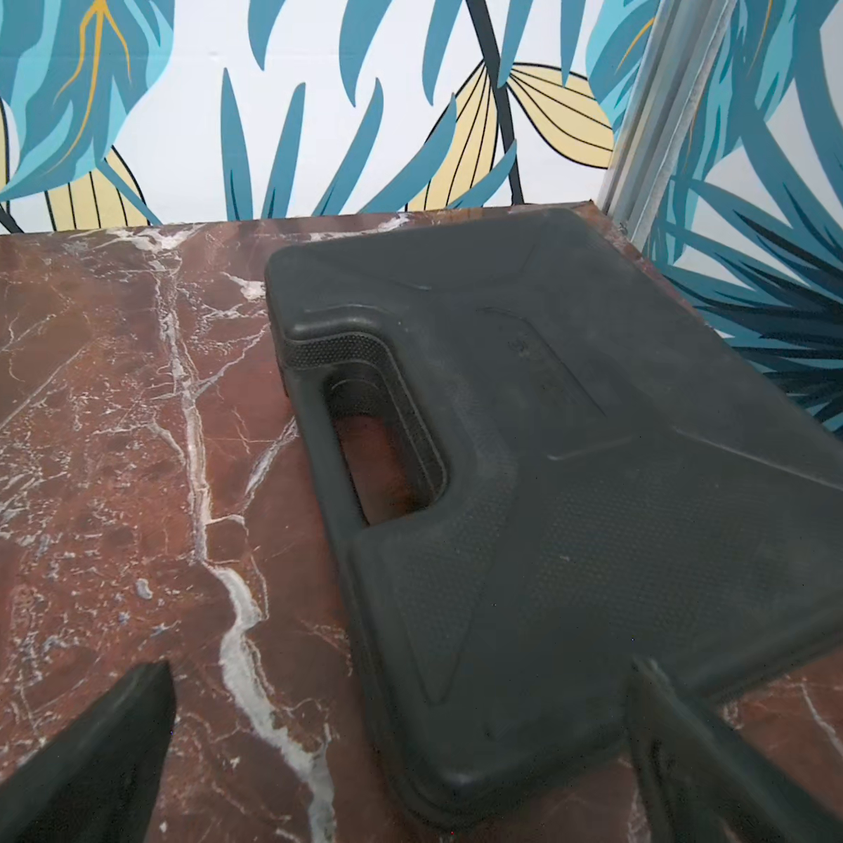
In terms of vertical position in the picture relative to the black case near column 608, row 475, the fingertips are further down.
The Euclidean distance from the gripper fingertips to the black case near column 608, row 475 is 97 mm.
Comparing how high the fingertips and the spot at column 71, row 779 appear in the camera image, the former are higher.
